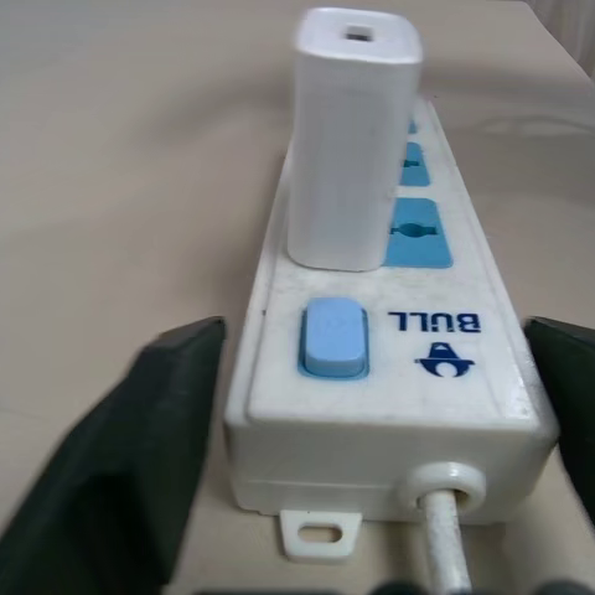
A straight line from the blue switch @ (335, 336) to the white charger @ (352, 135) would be 3.7 cm long.
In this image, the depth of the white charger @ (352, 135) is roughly 8.7 cm.
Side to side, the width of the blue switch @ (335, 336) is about 1.3 cm.
